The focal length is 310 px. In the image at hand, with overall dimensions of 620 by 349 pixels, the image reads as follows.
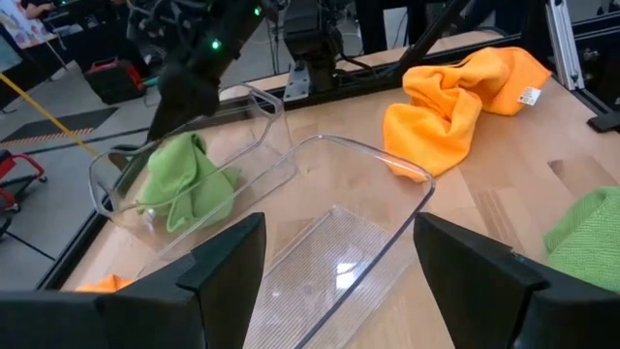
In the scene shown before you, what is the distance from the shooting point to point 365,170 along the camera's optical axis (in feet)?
1.45

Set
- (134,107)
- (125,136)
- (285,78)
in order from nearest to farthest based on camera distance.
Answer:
(285,78) < (125,136) < (134,107)

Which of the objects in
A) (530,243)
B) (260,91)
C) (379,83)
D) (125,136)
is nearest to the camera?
(530,243)

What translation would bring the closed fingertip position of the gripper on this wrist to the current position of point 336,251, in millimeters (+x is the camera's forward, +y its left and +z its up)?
(252, -18, -66)

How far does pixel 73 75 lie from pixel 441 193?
21.266ft

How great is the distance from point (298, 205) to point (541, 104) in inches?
14.91

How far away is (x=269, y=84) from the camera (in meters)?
0.72

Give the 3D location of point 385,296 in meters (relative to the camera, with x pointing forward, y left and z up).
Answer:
(0.312, -0.072, -0.118)

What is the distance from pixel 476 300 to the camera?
0.07 meters

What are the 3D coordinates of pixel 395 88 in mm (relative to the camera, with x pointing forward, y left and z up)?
(581, -154, 165)

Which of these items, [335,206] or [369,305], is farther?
[335,206]

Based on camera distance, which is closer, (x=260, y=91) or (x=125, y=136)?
(x=260, y=91)

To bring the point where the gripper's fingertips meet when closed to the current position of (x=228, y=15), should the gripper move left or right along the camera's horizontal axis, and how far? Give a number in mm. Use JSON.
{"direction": "left", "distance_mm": 99}

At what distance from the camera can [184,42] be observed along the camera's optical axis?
33.0cm

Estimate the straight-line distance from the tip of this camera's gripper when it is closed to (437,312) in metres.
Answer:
0.23

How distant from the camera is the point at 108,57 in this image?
367.0 cm

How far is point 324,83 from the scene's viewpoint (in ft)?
1.94

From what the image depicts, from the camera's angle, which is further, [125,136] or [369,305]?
[125,136]

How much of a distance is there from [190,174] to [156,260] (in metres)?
0.13

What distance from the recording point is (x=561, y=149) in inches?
14.91

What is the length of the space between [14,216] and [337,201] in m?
2.92

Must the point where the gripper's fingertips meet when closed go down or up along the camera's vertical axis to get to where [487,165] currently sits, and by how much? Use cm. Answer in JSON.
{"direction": "up", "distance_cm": 3.5}

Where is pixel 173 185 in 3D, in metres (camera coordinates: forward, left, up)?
(0.421, 0.187, -0.011)

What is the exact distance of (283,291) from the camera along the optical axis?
0.34 meters

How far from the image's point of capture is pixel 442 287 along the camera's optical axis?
89mm

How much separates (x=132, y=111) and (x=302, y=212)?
360.0 centimetres

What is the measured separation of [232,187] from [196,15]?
0.21 meters
